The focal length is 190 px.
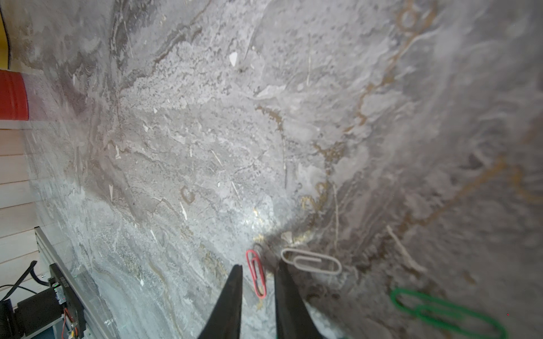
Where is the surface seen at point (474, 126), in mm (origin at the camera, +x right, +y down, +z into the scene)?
(61, -11, 54)

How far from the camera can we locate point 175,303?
0.164 meters

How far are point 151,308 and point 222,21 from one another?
24.3cm

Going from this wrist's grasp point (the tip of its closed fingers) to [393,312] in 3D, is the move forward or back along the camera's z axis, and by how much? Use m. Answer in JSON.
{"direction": "back", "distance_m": 0.023}

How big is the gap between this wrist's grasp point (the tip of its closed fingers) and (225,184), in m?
0.049

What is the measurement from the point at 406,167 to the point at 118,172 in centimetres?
22.9

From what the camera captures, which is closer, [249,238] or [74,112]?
[249,238]

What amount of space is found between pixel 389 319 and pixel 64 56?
0.376 metres

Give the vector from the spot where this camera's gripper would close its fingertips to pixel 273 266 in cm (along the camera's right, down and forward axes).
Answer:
(0.6, -0.1, 0.5)

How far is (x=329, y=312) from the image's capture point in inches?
3.41

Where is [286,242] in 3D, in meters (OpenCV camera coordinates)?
(0.013, 0.035, 0.094)

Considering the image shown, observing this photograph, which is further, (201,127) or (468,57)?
(201,127)

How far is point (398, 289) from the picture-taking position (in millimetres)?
70

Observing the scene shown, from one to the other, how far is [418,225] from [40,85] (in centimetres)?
51.5

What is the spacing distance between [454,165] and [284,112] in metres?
0.060

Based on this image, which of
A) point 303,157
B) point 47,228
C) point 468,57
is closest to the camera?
point 468,57

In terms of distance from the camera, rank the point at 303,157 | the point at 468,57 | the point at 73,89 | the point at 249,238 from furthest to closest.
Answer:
the point at 73,89 → the point at 249,238 → the point at 303,157 → the point at 468,57

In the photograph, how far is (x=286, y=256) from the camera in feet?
0.312

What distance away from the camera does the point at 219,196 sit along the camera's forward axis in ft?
0.379

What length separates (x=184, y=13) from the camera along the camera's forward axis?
0.362ft

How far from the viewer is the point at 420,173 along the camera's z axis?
0.204 feet

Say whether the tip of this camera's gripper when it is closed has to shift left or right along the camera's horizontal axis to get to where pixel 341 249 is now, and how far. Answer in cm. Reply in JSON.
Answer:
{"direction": "right", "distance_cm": 3.4}

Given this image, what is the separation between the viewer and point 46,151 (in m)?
0.354

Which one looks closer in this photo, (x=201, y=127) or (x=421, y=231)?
(x=421, y=231)

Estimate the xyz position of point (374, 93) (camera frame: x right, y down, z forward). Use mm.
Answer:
(40, -24, 66)

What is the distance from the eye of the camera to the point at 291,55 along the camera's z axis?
0.080 meters
